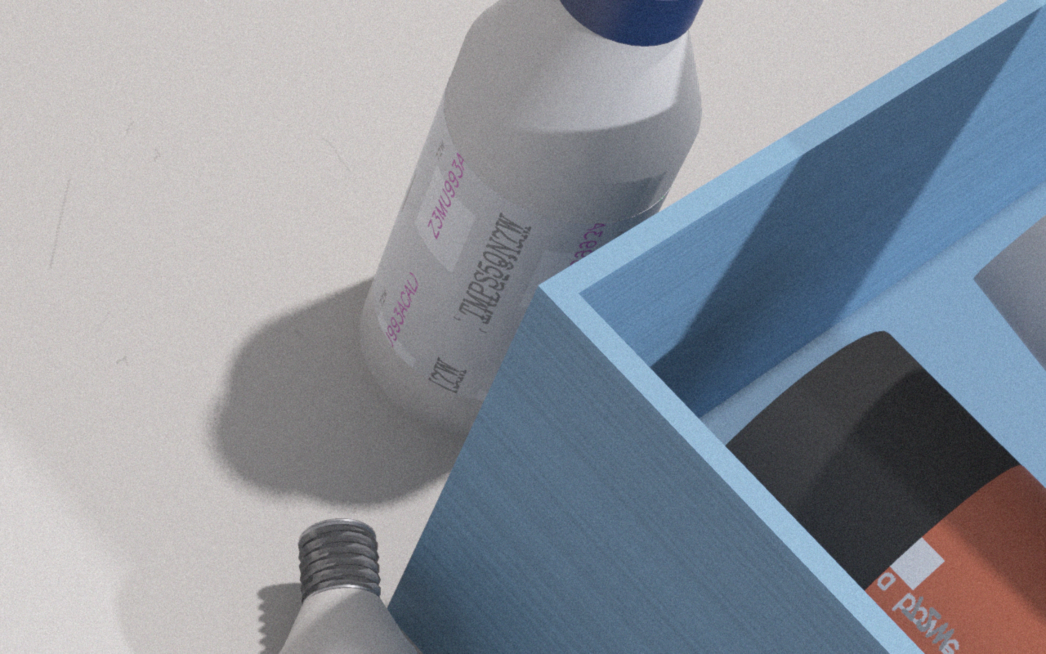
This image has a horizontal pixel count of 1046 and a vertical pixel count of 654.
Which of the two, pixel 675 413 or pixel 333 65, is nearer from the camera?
pixel 675 413

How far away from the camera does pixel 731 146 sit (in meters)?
0.628

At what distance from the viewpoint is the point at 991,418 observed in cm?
59.4

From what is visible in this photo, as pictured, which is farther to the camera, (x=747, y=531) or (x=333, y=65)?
(x=333, y=65)

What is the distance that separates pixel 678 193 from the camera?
2.013 feet

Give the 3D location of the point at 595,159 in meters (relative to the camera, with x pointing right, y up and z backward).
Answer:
(0.014, 0.033, -0.476)

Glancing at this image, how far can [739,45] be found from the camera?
0.651m

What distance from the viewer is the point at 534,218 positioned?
0.489m

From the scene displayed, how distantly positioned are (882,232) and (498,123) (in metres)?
0.121

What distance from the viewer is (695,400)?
1.813 ft

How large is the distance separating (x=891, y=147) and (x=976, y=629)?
0.345 ft

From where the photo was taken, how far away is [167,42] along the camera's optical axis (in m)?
0.596

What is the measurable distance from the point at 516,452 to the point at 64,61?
19.0 centimetres

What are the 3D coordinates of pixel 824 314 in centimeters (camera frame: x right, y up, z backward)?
(7.3, 0.3, -58.1)

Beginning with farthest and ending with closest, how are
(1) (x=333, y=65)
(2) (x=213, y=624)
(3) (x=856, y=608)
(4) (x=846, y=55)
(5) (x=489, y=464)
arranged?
(4) (x=846, y=55)
(1) (x=333, y=65)
(2) (x=213, y=624)
(5) (x=489, y=464)
(3) (x=856, y=608)

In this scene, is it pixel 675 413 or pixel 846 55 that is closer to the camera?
pixel 675 413

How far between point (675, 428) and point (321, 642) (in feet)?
0.328

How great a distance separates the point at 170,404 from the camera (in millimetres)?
535

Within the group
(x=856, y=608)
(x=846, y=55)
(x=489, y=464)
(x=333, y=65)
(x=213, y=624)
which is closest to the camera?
(x=856, y=608)

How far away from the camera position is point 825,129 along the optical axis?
0.469 meters

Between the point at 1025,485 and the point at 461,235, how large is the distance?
12.7cm

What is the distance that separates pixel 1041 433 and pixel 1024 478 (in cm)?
10.7

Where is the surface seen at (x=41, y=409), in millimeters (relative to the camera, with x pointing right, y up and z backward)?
(-105, -18, -525)
